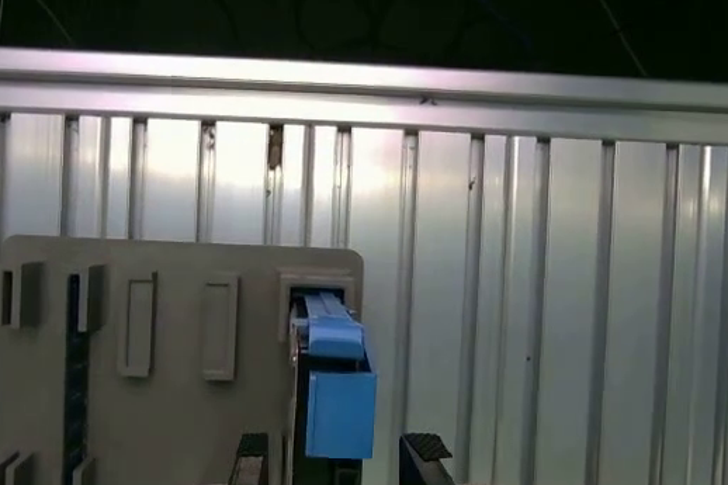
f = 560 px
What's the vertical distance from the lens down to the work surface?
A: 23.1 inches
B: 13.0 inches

B

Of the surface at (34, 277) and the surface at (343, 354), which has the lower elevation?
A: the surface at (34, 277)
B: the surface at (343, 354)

A

